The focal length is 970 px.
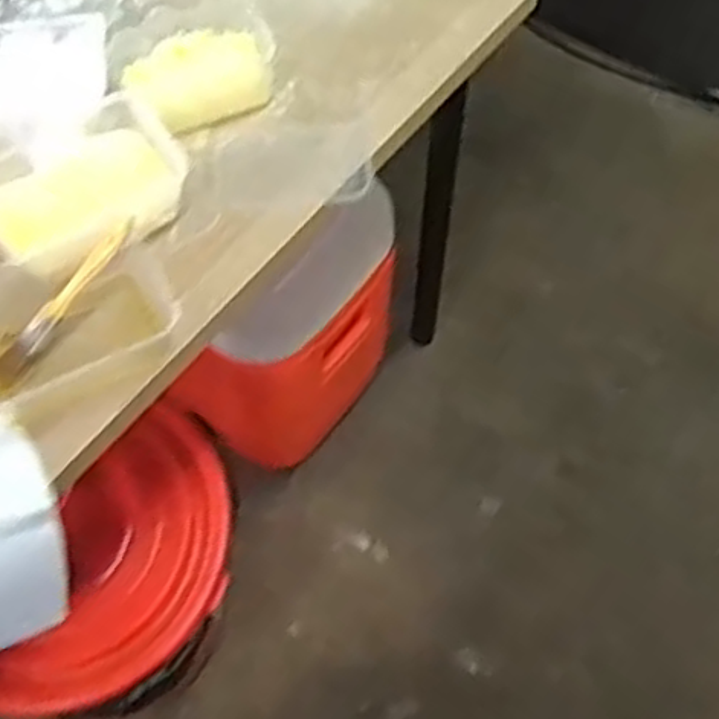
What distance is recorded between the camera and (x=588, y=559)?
156.3 cm

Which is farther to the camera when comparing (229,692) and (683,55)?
(683,55)

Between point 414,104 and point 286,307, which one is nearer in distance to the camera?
point 414,104

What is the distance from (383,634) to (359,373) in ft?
1.324

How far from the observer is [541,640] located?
1521mm

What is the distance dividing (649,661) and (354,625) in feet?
1.471

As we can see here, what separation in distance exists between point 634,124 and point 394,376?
820 millimetres

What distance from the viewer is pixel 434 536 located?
1.565m

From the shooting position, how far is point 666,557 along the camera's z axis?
155.5 cm

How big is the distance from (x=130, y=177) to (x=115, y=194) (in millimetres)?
23

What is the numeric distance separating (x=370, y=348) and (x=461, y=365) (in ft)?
0.864

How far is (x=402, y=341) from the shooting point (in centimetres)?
164.5

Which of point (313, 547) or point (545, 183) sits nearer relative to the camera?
point (313, 547)

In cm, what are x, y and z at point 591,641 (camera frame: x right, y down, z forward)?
(35.7, 43.5, 151.6)

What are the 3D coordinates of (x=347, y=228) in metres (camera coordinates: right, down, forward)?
(-0.015, -0.162, 1.192)

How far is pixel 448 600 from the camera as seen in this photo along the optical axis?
1.534 meters

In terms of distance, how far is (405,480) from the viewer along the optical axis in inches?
62.31

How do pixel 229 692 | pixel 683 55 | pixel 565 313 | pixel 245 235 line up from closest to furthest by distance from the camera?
pixel 245 235 → pixel 229 692 → pixel 565 313 → pixel 683 55

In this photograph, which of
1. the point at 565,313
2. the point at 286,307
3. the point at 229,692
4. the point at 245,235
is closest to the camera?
the point at 245,235

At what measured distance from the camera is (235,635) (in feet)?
4.801

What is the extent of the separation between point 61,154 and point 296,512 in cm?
81.1

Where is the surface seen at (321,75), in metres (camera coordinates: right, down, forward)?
(-0.039, -0.288, 0.973)

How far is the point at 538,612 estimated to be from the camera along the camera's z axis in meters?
1.536
